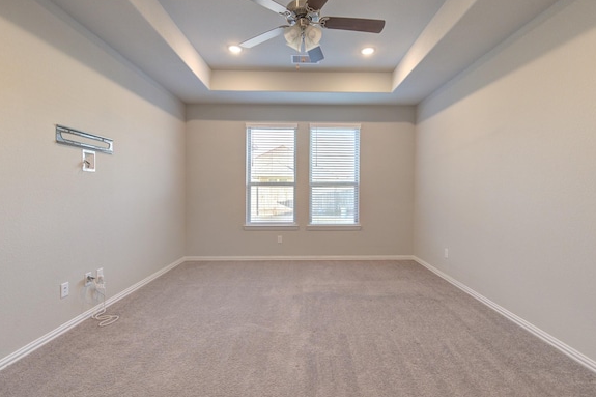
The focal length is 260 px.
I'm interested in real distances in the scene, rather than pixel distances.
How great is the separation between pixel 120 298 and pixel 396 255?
12.4ft

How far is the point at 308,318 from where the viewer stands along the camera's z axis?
2345mm

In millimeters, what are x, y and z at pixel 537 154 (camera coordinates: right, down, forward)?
(1911, -350, 2044)

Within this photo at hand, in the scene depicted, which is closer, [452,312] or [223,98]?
[452,312]

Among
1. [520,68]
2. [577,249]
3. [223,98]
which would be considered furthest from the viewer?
[223,98]

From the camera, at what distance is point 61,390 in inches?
60.4

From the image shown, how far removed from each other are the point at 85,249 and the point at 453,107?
421 centimetres

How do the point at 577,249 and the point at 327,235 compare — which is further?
the point at 327,235

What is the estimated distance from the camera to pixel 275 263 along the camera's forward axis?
407cm

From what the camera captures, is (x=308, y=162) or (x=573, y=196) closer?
(x=573, y=196)

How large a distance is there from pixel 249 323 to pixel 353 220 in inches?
102

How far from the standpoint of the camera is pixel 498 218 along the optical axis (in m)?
2.47

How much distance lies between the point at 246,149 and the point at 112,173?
6.50 feet

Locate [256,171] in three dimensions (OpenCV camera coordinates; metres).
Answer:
(-0.68, -0.45, 4.33)

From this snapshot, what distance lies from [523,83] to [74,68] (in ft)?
12.3

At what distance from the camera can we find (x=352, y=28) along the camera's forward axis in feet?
6.65

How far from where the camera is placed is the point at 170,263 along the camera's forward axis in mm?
3864

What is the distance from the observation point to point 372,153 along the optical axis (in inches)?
169

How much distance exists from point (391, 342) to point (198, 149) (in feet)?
12.3

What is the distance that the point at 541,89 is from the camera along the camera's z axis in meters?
2.00

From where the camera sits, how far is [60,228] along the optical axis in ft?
6.90

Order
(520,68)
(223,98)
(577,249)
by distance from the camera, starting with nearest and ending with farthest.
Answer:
(577,249) → (520,68) → (223,98)

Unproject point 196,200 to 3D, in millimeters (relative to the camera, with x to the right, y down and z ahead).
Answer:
(-1645, 26, 4288)
